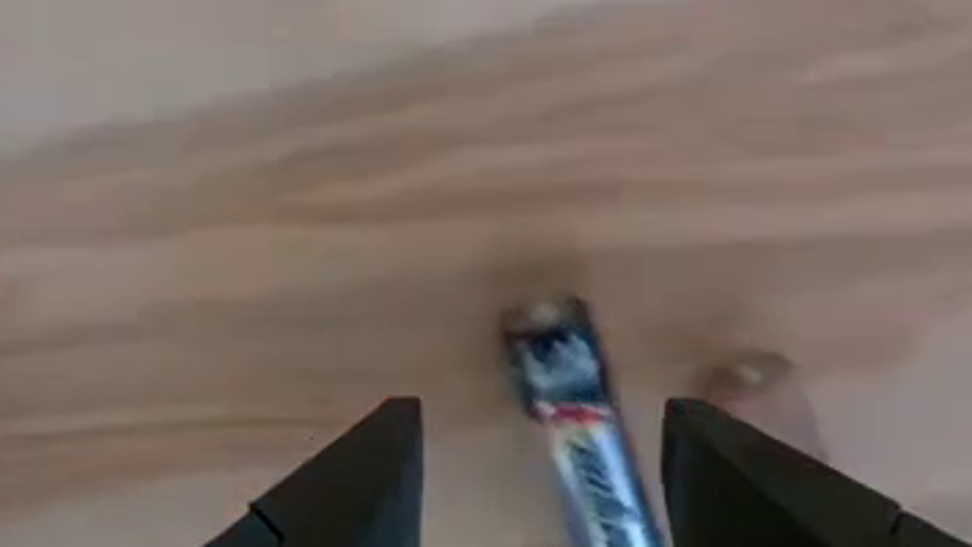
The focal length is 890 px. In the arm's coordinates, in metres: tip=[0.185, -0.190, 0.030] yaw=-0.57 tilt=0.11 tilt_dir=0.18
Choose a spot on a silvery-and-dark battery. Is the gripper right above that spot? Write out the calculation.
Silvery-and-dark battery: pixel (588, 468)
Spot straight below the gripper: (510, 375)
Error right in the picture ≈ 0.011 m
Error up in the picture ≈ -0.013 m
Picture right, in the arm's axes = (cos(yaw), sin(yaw)) = (cos(-0.57), sin(-0.57)) = (0.842, -0.540)
Picture up, in the arm's axes = (-sin(yaw), cos(yaw)) = (0.540, 0.842)
Move = error right × picture right + error up × picture up = 0.011 × (0.842, -0.540) + (-0.013) × (0.540, 0.842) = (0.002, -0.017) m
New position = tip + move = (0.185, -0.190) + (0.002, -0.017) = (0.187, -0.207) m
Length of the move = √(0.002² + (-0.017)²) = 0.017 m
Lined up (within 0.02 m)? 0.017 < 0.02, so yes
